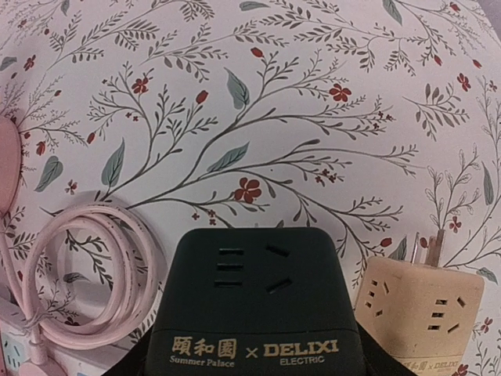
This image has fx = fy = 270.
Suppose the picture is rotated 270 degrees counterclockwise. Is the beige cube at (x=415, y=313) then in the top or bottom half? -> bottom
When laying out callouts, which side of the beige cube at (x=415, y=313), right or left, is farther from the gripper? -> right
If a point cloud filter discards everything nearer than a cutoff distance, which of the black cube at (x=258, y=305) or the beige cube at (x=415, y=313) could survive while the other is cut? -> the beige cube
Would a camera move just long enough to touch the black cube at (x=258, y=305) be too short to touch the beige cube at (x=415, y=313)? -> yes
